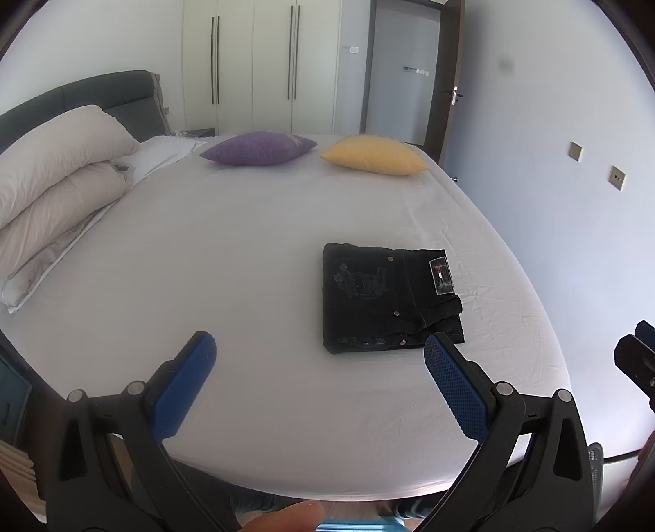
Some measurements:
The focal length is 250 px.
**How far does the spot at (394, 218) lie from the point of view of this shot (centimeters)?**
69.1 centimeters.

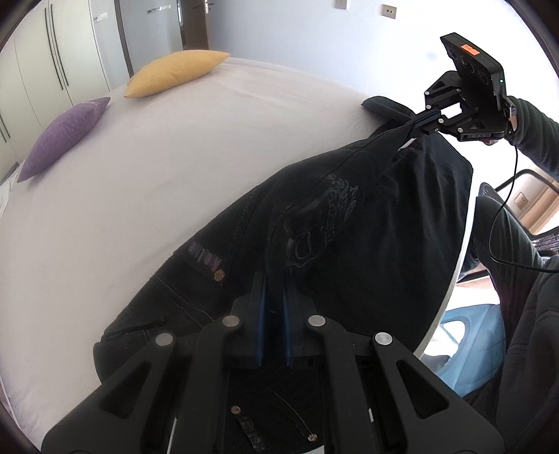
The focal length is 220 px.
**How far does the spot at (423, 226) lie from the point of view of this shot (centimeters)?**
29.4 centimeters.

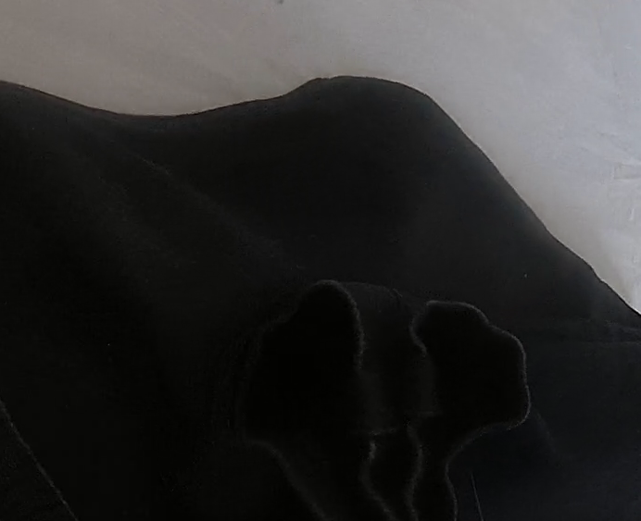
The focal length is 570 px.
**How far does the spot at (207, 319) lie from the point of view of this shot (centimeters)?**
10.4 centimeters.

